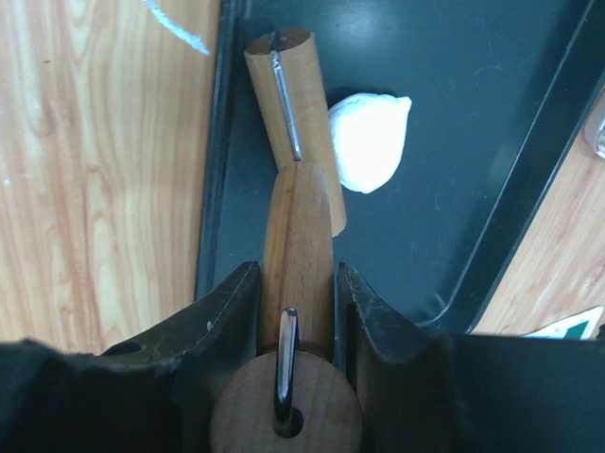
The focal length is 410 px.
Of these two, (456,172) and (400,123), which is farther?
(456,172)

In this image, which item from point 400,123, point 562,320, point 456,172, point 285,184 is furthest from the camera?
point 562,320

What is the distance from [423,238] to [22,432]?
28.8cm

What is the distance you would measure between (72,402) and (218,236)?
0.650 ft

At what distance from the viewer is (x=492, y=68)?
0.24 m

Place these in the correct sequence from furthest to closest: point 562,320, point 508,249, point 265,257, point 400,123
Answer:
point 562,320, point 508,249, point 400,123, point 265,257

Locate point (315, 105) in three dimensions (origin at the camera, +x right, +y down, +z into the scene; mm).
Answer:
(5, -49, 162)

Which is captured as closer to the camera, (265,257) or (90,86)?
(265,257)

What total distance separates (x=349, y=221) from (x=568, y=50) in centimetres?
17.9

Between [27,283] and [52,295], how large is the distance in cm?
1.3

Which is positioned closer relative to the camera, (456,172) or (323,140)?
(323,140)

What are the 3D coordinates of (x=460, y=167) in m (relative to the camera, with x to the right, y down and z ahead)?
(0.108, -0.040, 0.274)

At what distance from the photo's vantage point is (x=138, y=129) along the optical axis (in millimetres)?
188

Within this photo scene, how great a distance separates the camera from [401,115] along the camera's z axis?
0.22 meters

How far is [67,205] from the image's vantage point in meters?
0.19

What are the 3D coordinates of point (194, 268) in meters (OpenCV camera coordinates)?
(-0.064, 0.025, 0.240)

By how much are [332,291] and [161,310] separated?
156mm

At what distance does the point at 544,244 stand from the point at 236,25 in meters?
0.33

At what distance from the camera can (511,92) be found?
25.6cm

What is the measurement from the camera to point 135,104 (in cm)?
18.2

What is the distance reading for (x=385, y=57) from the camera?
8.37 inches

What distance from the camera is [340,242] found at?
270 mm

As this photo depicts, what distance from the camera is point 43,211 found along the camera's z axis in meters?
0.19
